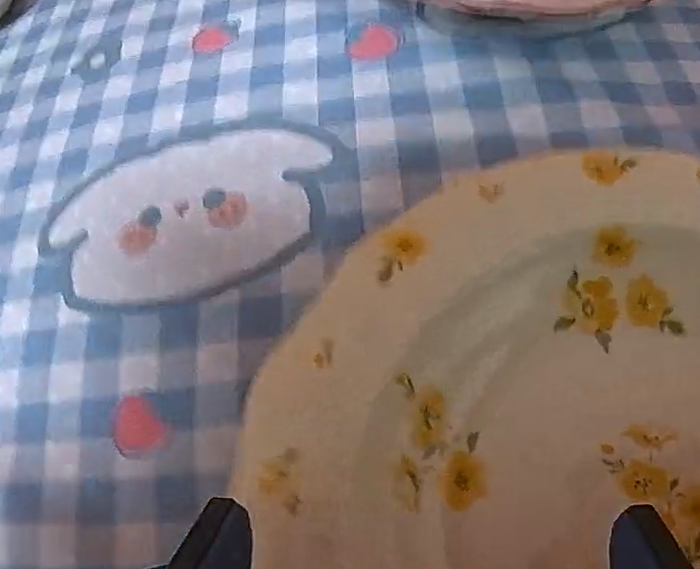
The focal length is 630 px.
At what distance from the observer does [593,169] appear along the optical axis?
6.55 inches

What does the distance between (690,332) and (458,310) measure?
0.228ft

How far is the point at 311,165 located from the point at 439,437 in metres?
0.120

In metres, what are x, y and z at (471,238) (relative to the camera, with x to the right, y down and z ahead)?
(0.031, -0.012, 0.160)

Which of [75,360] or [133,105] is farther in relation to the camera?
[133,105]

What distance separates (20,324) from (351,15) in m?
0.196

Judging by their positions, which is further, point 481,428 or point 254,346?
point 254,346

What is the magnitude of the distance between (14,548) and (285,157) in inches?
6.83

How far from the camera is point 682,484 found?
14.7 centimetres

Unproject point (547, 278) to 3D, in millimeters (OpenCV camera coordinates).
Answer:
(52, -2, 160)

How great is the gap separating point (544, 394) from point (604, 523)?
3.9cm

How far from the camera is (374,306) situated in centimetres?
15.5

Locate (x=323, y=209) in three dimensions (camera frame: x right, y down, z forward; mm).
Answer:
(-10, -27, 224)

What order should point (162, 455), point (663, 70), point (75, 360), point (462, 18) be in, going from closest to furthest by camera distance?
1. point (162, 455)
2. point (75, 360)
3. point (663, 70)
4. point (462, 18)

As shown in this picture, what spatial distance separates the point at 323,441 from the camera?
140 mm

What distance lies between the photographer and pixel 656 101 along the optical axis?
0.232m

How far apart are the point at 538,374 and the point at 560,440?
0.061ft

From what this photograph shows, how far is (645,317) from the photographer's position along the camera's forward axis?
0.162 metres

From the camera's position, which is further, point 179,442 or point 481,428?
point 179,442

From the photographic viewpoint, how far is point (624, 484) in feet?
0.491

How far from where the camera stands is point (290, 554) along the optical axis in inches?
5.06

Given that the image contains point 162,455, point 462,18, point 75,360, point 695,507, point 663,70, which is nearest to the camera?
point 695,507

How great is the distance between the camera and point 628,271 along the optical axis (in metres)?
0.161
